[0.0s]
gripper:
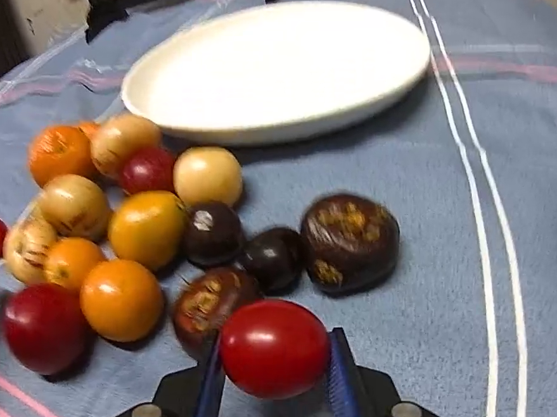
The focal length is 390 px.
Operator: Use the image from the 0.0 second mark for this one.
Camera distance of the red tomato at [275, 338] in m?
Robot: 0.10 metres
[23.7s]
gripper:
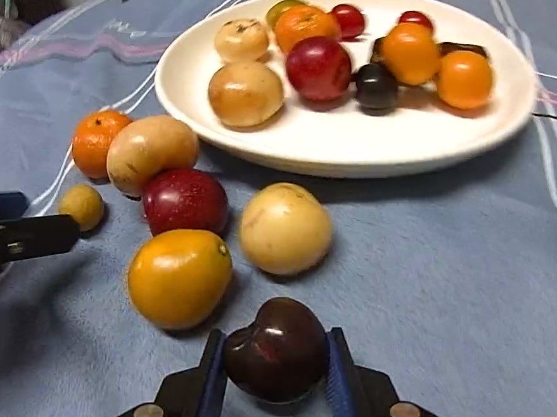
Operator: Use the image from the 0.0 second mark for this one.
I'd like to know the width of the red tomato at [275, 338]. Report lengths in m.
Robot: 0.03 metres
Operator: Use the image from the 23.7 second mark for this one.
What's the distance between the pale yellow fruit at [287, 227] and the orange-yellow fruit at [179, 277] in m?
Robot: 0.04 metres
